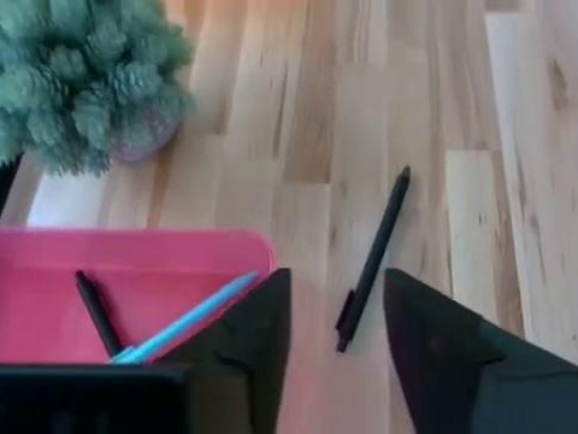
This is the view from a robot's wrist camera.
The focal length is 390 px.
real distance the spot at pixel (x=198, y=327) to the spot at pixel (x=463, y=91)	283 millimeters
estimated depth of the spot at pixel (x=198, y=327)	279 millimeters
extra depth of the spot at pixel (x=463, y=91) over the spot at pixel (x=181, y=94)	43 millimeters
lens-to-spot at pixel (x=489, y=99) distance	314 millimeters
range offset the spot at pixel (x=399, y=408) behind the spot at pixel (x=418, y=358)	160 millimeters
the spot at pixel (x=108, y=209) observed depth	328 millimeters
